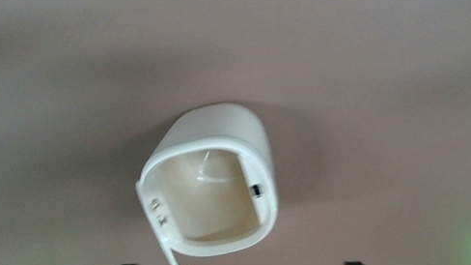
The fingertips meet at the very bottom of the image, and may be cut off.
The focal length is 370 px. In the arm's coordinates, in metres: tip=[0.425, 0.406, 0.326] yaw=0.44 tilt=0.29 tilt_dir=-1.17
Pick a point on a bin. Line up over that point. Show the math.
Bin: pixel (214, 181)
Where the gripper would land: (263, 67)
Gap right in the picture ~ -0.064 m
Gap up in the picture ~ -0.134 m
Picture right, in the arm's axes = (cos(yaw), sin(yaw)) = (cos(0.44), sin(0.44)) = (0.905, 0.426)
Picture up, in the arm's axes = (-sin(yaw), cos(yaw)) = (-0.426, 0.905)
Move = gap right * picture right + gap up * picture up = -0.064 * (0.905, 0.426) + (-0.134) * (-0.426, 0.905) = (-0.001, -0.149) m
Target = tip + move = (0.425, 0.406) + (-0.001, -0.149) = (0.424, 0.257) m
Distance to move = sqrt((-0.001)**2 + (-0.149)**2) = 0.149 m
Lined up before moving (within 0.02 m)? 0.149 >= 0.02, so no
